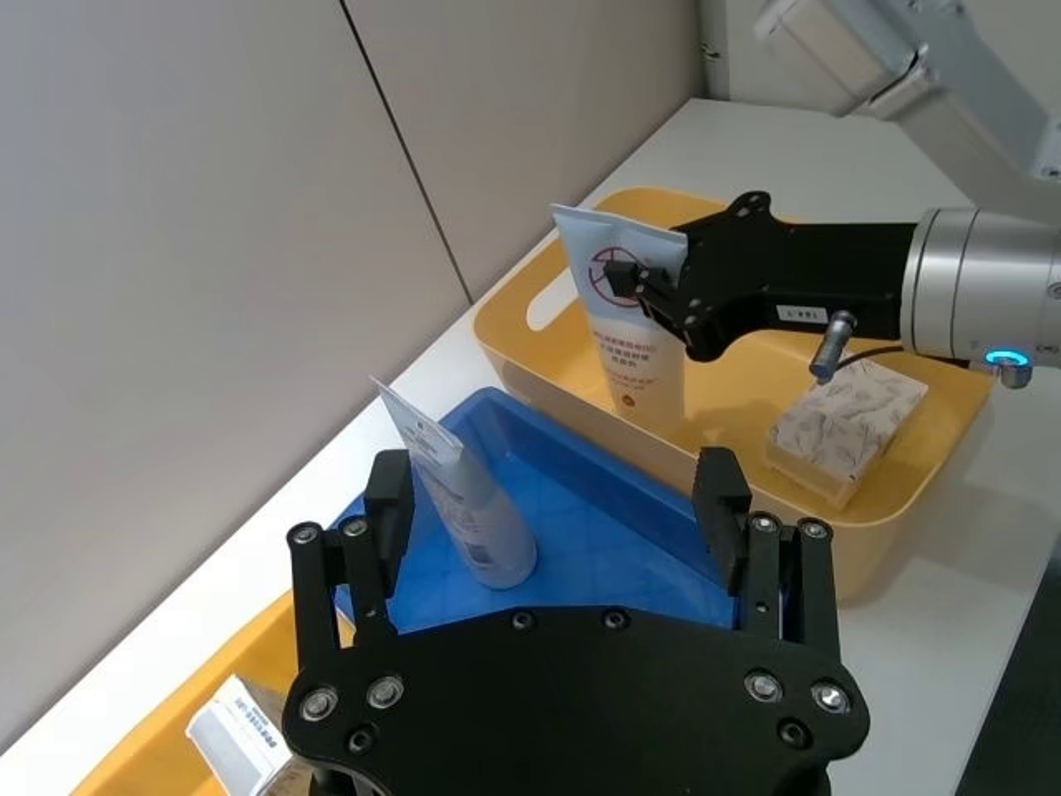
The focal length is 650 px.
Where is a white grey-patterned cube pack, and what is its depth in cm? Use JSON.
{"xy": [846, 431], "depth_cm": 42.2}
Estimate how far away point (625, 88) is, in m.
0.765
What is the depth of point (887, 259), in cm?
25.1
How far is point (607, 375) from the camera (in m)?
0.418
